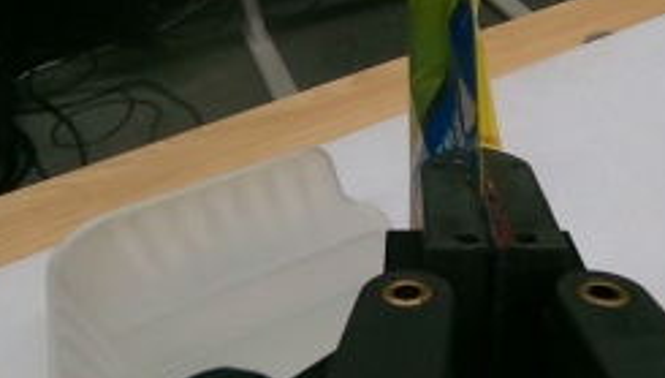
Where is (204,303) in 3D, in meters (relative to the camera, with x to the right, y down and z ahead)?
(-0.053, 0.048, 0.262)

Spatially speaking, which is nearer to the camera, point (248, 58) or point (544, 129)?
point (544, 129)

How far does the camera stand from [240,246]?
0.954 ft

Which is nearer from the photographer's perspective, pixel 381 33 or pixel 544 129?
pixel 544 129

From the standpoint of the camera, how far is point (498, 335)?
8.0cm

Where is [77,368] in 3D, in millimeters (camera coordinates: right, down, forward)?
(-91, 65, 229)

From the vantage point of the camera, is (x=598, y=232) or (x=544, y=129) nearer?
(x=598, y=232)

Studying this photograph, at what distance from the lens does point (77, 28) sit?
1.61 metres

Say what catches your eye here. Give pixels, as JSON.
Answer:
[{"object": "pouch", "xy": [446, 44]}]

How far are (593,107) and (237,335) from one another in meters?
0.30

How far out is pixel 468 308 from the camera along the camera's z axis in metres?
0.08

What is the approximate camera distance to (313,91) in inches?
19.31

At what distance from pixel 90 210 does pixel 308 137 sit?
0.519 feet

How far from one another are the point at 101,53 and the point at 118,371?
1669 mm

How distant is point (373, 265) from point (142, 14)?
4.729 ft

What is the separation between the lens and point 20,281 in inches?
14.69

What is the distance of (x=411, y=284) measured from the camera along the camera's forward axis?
0.07m

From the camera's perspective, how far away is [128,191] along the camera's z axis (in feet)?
1.44
